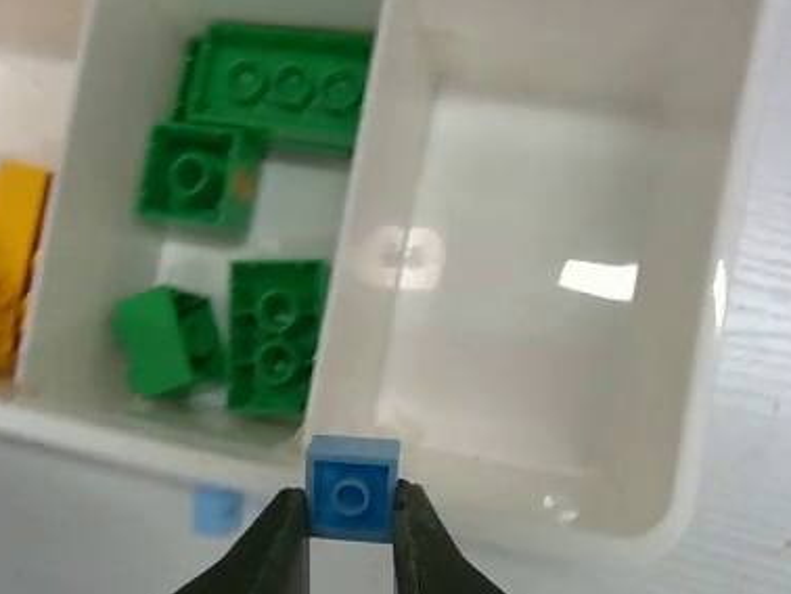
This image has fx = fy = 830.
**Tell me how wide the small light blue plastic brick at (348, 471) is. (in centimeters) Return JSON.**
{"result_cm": 1.5}

